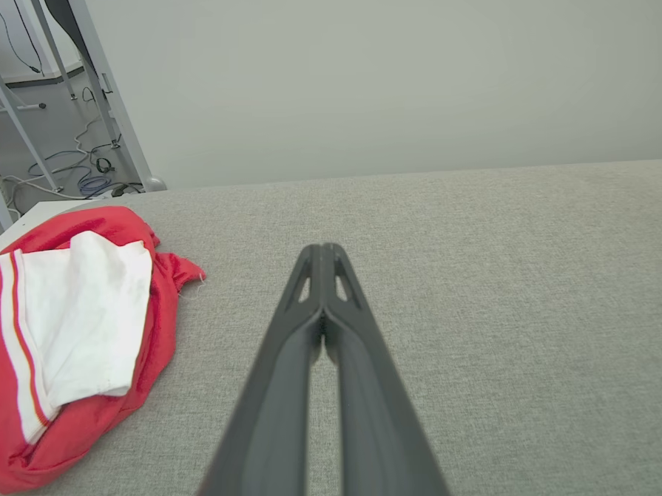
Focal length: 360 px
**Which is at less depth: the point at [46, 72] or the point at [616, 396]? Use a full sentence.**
Comparing the point at [46, 72] with the point at [616, 396], the nearer to the camera is the point at [616, 396].

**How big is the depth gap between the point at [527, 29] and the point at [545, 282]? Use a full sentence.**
The distance from the camera to the point at [527, 29] exceeds that to the point at [545, 282] by 9.1 inches.

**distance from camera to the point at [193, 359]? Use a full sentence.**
The point at [193, 359] lies at roughly 10.0 inches from the camera.

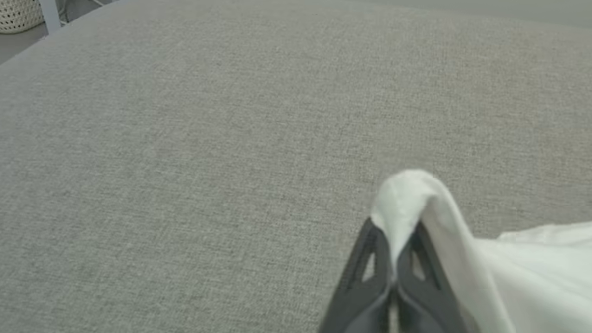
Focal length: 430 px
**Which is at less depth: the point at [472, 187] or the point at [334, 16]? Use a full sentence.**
Comparing the point at [472, 187] with the point at [334, 16], the nearer to the camera is the point at [472, 187].

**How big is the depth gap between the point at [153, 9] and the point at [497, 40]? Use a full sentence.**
The distance from the camera to the point at [153, 9] exceeds that to the point at [497, 40] by 3.8 inches.

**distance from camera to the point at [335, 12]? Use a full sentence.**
The point at [335, 12] lies at roughly 14.9 inches from the camera.

